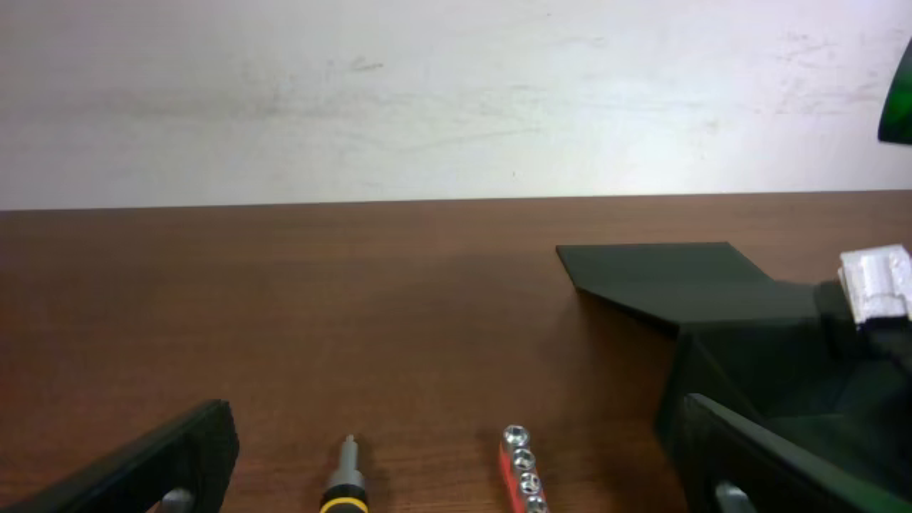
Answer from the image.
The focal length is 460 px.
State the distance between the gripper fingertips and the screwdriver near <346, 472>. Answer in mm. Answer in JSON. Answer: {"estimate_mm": 191}
